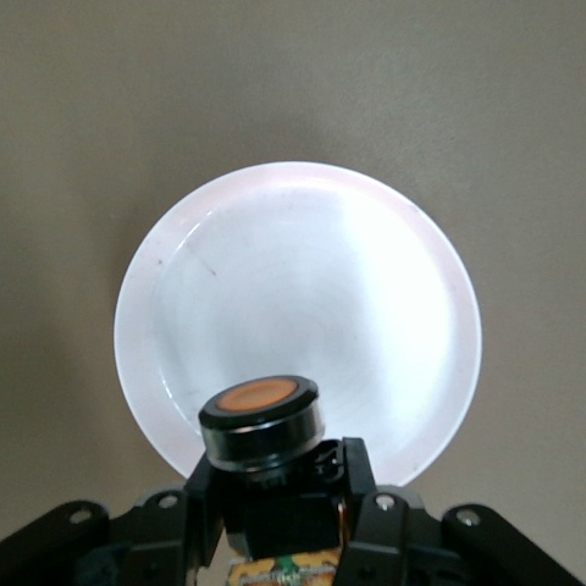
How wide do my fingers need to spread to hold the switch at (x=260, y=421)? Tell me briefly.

It's about 0.034 meters across.

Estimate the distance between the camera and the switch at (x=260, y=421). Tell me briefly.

Estimated at 0.125 meters.

